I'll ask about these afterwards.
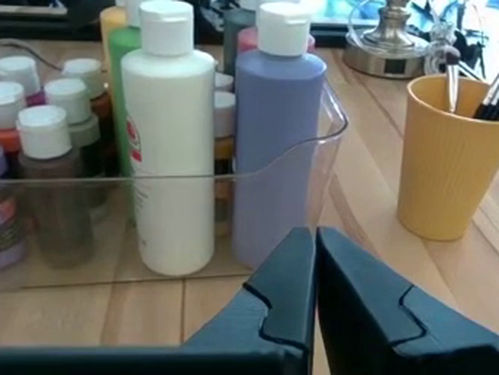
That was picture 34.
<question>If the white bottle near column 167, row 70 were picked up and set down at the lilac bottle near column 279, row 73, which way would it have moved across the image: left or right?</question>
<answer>right</answer>
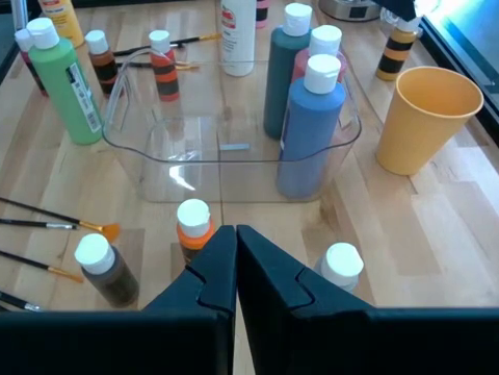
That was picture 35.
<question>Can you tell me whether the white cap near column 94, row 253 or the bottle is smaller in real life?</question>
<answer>white cap</answer>
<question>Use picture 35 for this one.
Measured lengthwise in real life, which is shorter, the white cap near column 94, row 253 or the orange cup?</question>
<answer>white cap</answer>
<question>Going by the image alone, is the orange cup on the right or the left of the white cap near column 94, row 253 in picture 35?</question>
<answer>right</answer>
